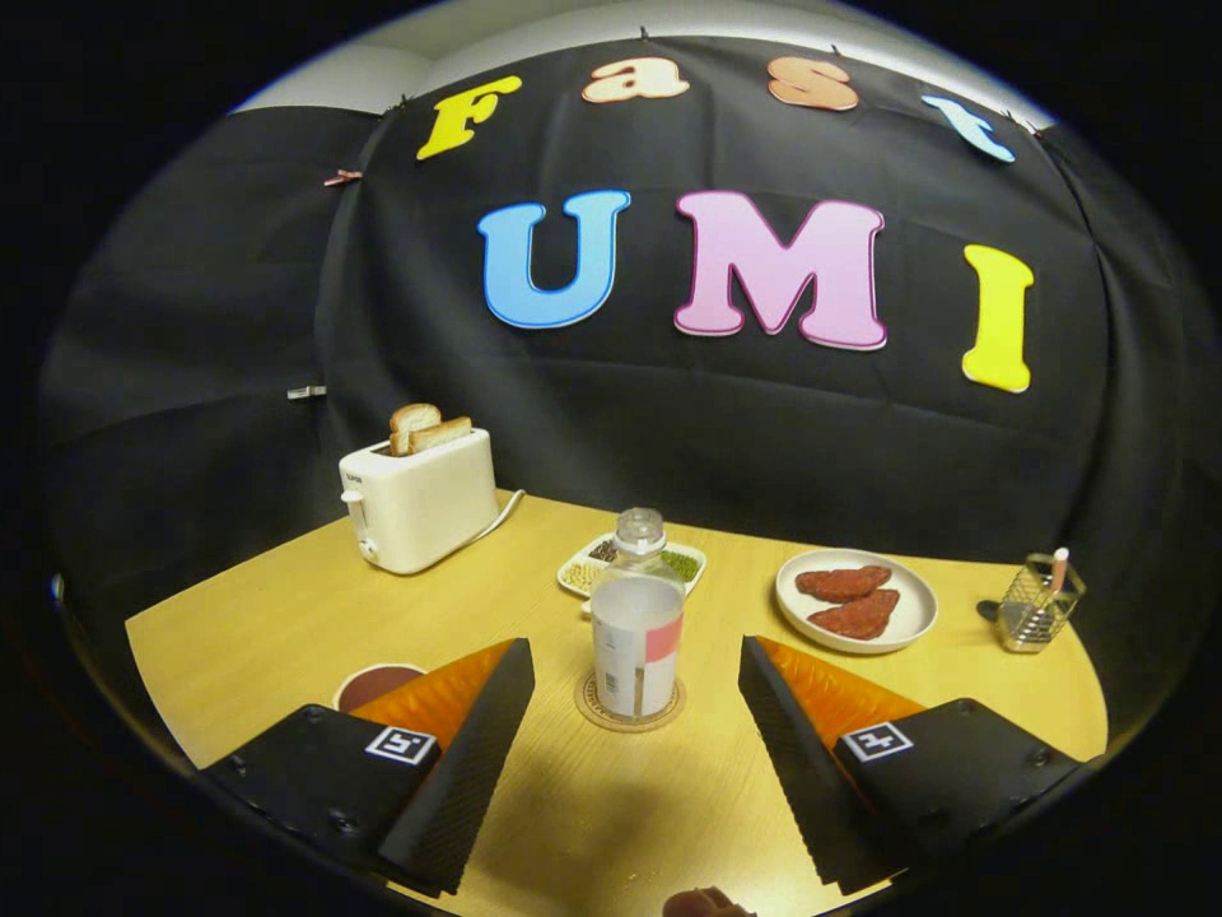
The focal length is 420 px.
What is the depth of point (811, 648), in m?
0.35
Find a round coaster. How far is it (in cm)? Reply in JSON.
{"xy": [633, 724], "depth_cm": 25.9}
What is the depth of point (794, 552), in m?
0.54
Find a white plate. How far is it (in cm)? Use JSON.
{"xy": [909, 613], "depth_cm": 37.7}
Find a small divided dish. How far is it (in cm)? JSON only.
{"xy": [582, 567], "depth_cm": 49.6}
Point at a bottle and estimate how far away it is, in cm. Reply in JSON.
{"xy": [637, 625], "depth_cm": 22.5}
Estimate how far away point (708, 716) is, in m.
0.27
